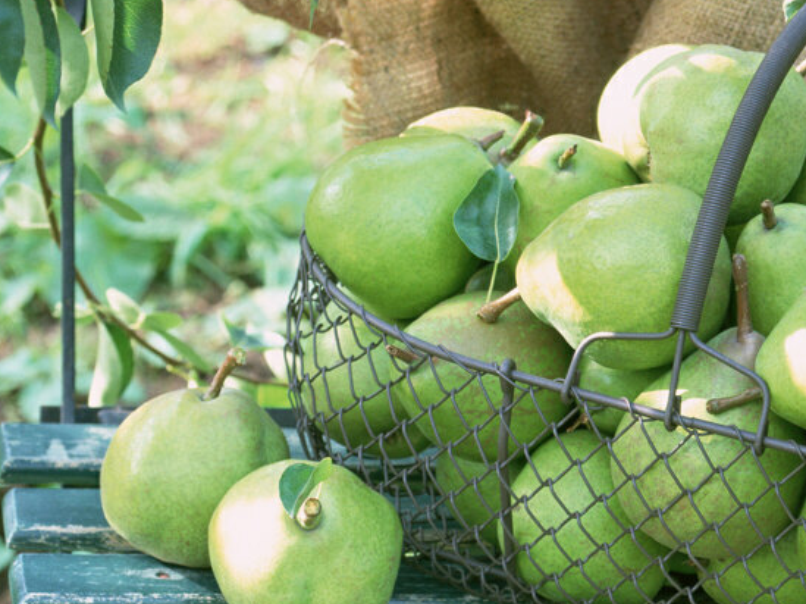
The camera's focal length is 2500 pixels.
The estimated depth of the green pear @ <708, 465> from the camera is 40.3 inches.
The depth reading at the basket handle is 40.0 inches.
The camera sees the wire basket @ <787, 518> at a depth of 40.8 inches.
